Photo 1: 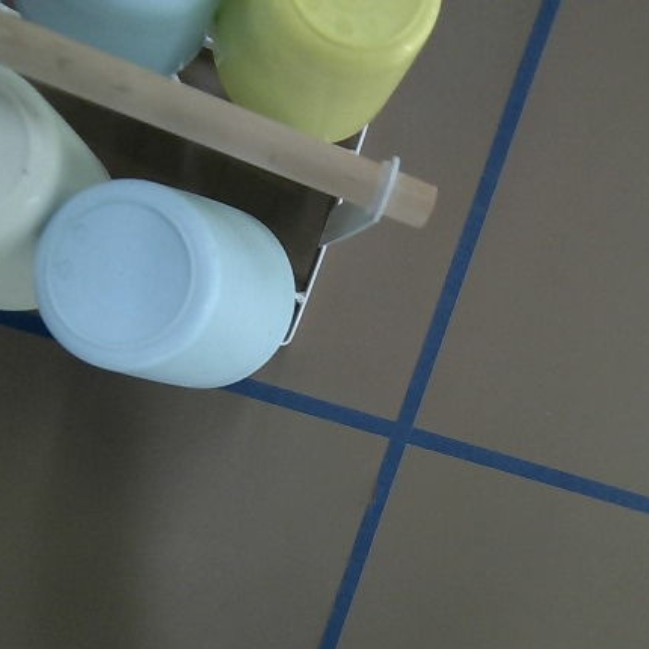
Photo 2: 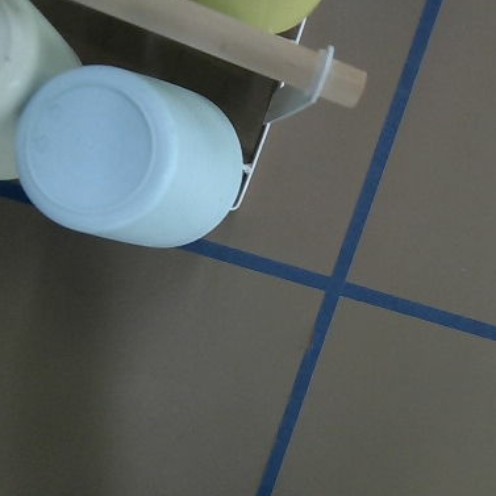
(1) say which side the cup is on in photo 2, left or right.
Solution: left
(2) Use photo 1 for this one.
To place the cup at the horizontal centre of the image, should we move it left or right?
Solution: right
